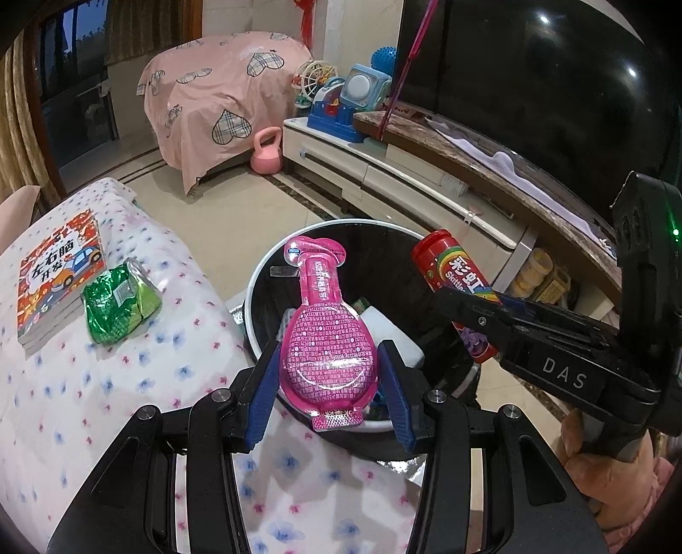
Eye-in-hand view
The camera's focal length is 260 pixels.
the point at [140, 289] distance to camera = 18.7 centimeters
direct distance the point at [238, 346]–the point at [140, 289] = 10.3 centimeters
distance camera to the point at [238, 346] = 19.6 centimeters
the point at [177, 275]-the point at [452, 365] closer to camera = the point at [452, 365]
the point at [226, 422] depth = 6.7 centimeters
depth to the point at [374, 376] = 10.6 centimeters
range to the point at [544, 292] = 63.7 centimeters
